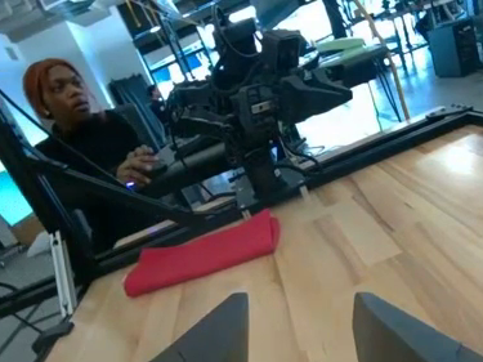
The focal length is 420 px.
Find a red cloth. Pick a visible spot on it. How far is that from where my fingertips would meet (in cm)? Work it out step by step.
Where the fingertips would meet: at (307, 305), depth ≈ 10.9 cm
Red cloth: at (174, 264), depth ≈ 63.6 cm
Ahead = object depth - fingertip depth = 63.6 - 10.9 = 52.7 cm
Right of the fingertips ≈ -15.2 cm
Down from the fingertips ≈ 2.8 cm
Total distance = sqrt(ahead^2 + right^2 + down^2) = sqrt(52.7^2 + (-15.2)^2 + 2.8^2) = 54.9 cm
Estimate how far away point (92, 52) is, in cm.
490.7
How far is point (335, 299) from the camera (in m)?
0.422
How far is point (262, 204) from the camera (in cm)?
72.5
